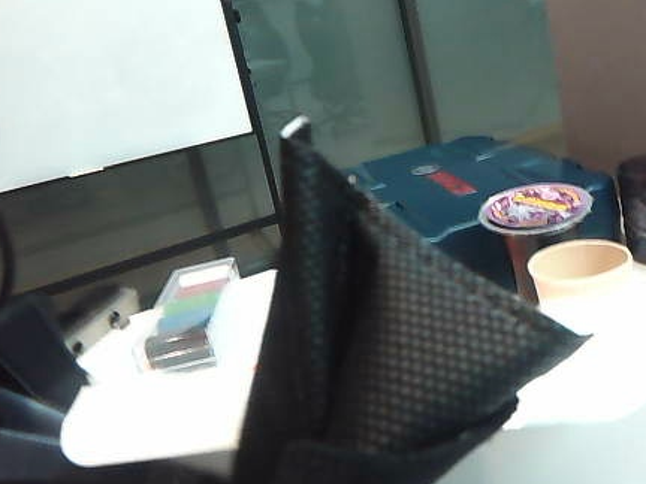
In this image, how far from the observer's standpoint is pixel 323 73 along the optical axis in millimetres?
2879

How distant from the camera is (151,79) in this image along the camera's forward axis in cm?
249.0

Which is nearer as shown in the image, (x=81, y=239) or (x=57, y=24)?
(x=57, y=24)

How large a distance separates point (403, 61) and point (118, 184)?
1295 millimetres

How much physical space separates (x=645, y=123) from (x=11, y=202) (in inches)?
94.87

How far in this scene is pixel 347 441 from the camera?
0.280 ft

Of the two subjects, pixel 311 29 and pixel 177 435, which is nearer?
pixel 177 435

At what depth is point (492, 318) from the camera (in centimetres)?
8.4

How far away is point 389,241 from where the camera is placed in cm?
9.1

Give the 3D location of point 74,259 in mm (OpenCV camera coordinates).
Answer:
(-941, 61, 2720)

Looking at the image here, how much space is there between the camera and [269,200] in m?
2.837

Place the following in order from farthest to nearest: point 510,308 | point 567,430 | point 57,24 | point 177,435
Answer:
point 57,24 → point 567,430 → point 177,435 → point 510,308

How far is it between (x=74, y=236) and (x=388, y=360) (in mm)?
2777

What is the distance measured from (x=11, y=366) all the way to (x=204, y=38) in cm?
246.0

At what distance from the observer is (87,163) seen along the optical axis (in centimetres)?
253.2

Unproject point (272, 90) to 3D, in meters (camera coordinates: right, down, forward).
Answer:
(-0.210, -0.635, 2.844)

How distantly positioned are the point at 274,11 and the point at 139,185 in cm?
88.5

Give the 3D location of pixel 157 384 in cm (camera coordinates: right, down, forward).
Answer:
(-3.4, 2.9, 14.7)

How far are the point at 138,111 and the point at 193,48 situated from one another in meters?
0.302

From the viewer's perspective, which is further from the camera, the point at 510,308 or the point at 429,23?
the point at 429,23

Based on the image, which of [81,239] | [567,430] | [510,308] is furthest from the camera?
[81,239]

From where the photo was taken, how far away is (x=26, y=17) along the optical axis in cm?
234.5

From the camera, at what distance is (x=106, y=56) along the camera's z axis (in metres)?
2.434
